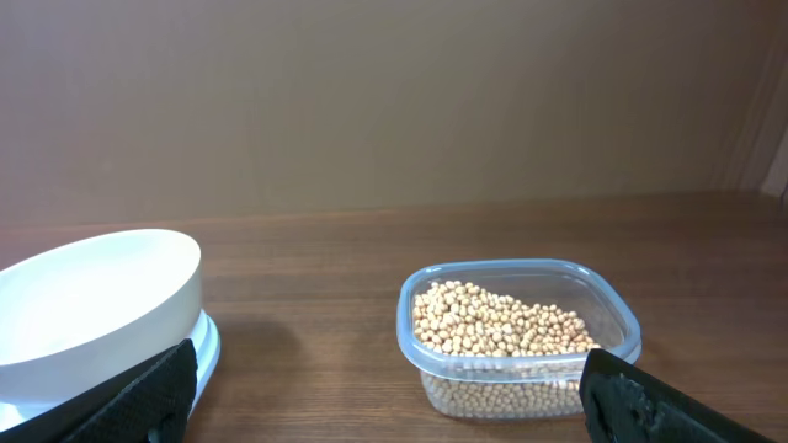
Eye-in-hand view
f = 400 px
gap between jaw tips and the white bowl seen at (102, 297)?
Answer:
378 mm.
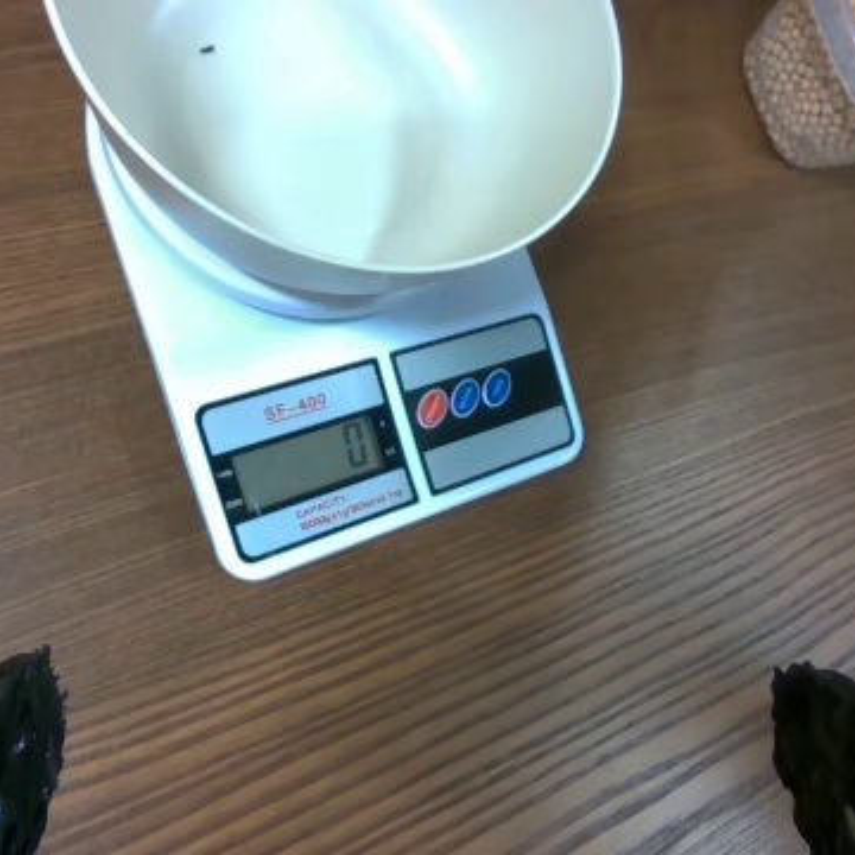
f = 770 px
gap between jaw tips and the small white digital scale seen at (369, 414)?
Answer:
189 mm.
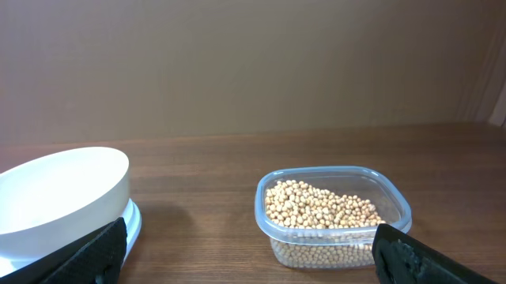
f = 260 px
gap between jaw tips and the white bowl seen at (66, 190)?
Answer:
378 mm.
